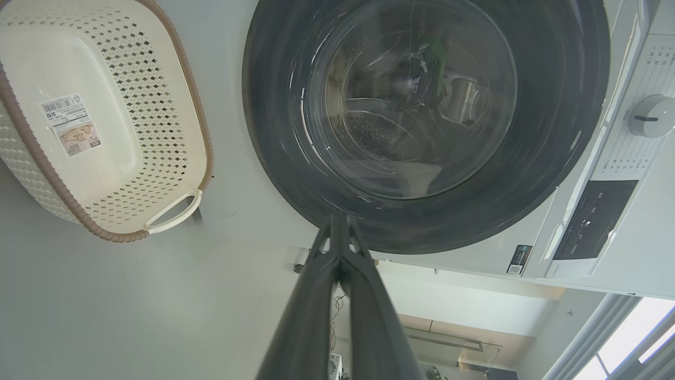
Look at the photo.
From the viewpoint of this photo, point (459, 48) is 14.0 in away.
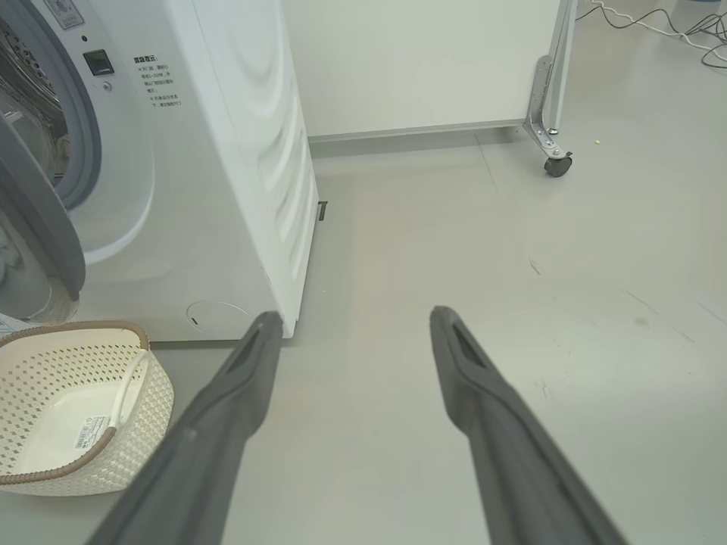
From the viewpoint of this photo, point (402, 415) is 22.1 in away.
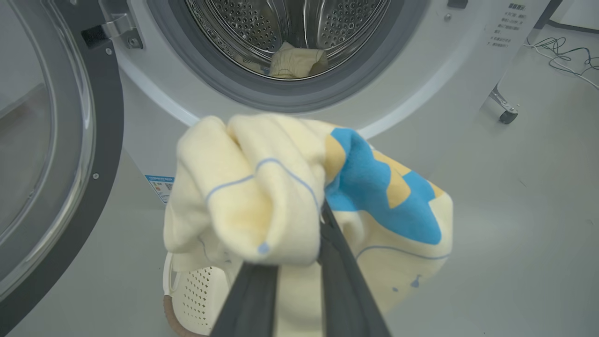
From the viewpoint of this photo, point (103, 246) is 20.1 in away.
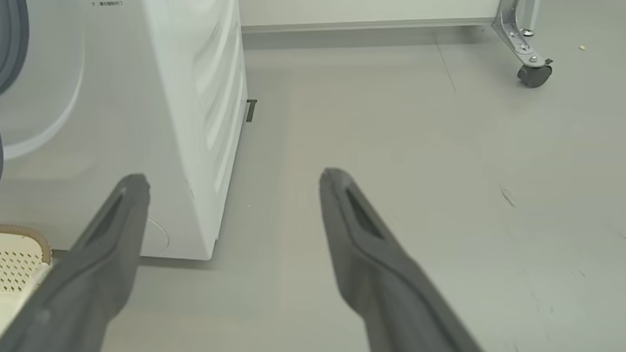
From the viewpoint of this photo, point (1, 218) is 22.6 in away.
